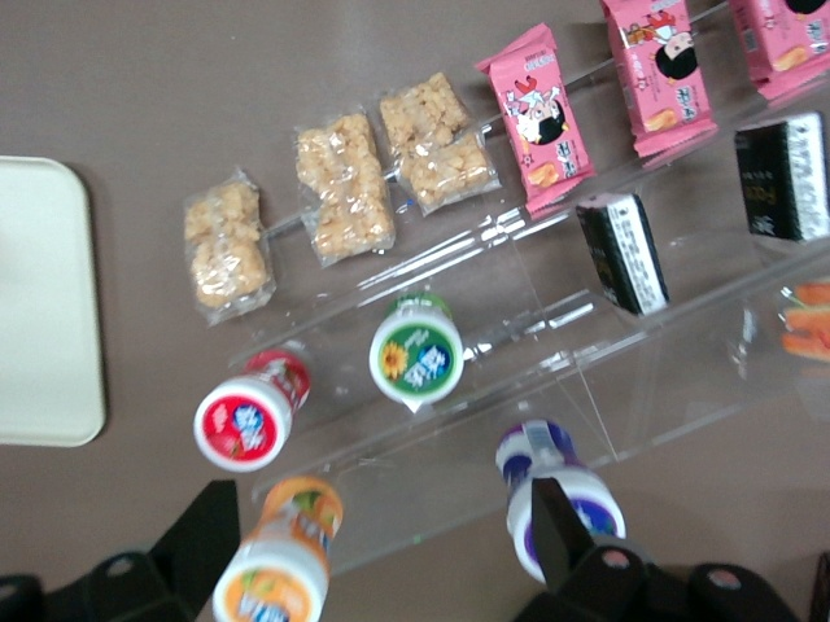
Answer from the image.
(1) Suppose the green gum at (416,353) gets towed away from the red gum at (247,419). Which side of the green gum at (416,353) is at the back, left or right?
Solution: left
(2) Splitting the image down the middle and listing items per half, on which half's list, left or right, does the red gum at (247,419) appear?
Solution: left
